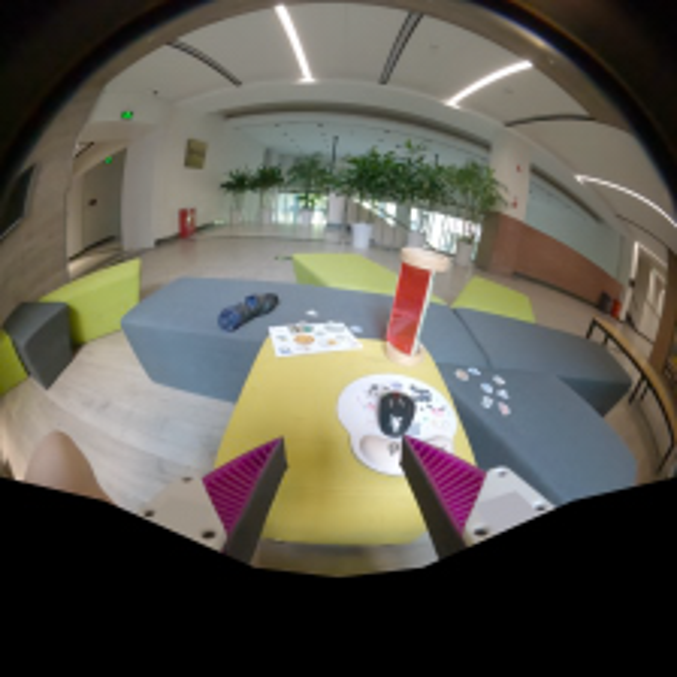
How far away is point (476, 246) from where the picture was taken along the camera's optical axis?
459.2cm

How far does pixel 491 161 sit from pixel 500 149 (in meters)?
0.39

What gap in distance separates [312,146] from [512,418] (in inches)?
289.21

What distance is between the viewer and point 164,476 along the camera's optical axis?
0.64 m

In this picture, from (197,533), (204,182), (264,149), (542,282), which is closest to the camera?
(197,533)

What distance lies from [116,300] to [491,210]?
5555 mm

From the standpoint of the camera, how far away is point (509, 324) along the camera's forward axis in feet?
3.46

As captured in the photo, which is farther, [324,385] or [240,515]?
[324,385]

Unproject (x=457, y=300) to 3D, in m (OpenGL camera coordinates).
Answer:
(0.599, 0.187, -1.232)

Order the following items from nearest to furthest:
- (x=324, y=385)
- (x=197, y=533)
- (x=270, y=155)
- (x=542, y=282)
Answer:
(x=197, y=533) < (x=324, y=385) < (x=542, y=282) < (x=270, y=155)

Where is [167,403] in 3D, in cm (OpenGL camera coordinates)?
(-72.3, -27.7, -92.1)

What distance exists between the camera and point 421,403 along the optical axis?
48.8cm

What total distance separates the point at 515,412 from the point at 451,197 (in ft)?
14.20

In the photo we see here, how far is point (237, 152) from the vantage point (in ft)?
17.59

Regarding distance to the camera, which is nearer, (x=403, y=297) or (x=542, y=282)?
(x=403, y=297)

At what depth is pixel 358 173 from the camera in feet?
11.36

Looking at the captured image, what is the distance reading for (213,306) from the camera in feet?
2.93

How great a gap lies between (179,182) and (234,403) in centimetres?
527.5

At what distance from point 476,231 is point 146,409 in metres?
5.51

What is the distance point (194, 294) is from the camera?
977 millimetres

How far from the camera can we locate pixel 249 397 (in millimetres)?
465

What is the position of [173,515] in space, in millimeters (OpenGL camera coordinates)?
(-61, -66, -65)
